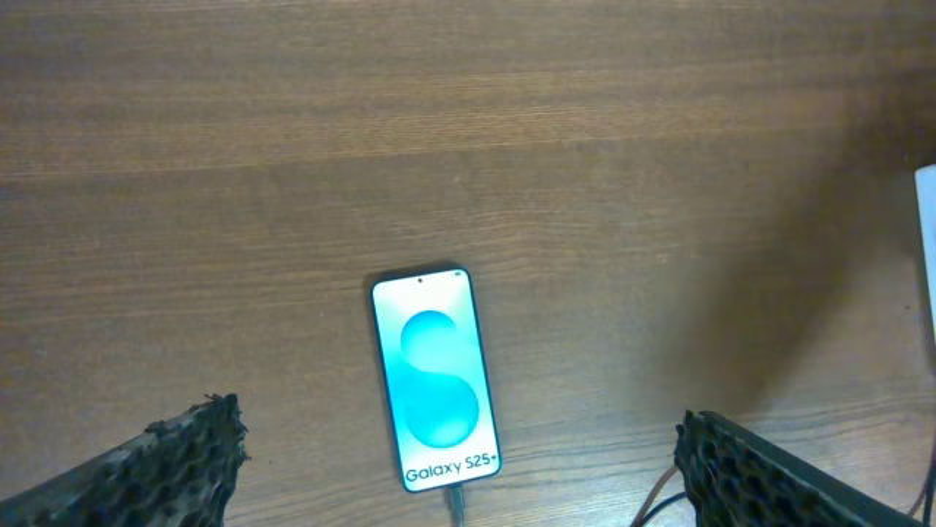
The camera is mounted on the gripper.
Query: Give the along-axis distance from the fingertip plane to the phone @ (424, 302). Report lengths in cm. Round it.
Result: 23
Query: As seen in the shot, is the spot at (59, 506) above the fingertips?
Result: no
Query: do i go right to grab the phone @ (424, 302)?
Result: no
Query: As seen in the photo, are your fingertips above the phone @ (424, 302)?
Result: no
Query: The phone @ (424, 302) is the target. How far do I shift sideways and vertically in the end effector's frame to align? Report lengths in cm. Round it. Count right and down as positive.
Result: (-3, 11)
